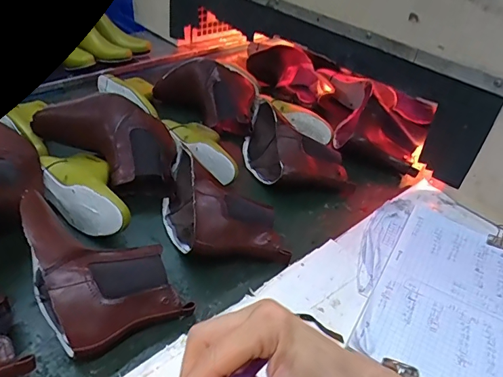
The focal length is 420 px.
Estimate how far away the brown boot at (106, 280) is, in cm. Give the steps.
Opposite edges: (33, 189), (106, 351)
True size: about 23.8 cm
Apparent size = sqrt((106 - 33)^2 + (351 - 189)^2) = 178 px
Depth = focal length * true size / apparent size = 420 * 23.8 / 178 = 56.2 cm
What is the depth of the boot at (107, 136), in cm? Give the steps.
Opposite edges: (47, 106), (168, 193)
True size: about 25.8 cm
Apparent size = sqrt((168 - 47)^2 + (193 - 106)^2) = 149 px
Depth = focal length * true size / apparent size = 420 * 25.8 / 149 = 72.7 cm
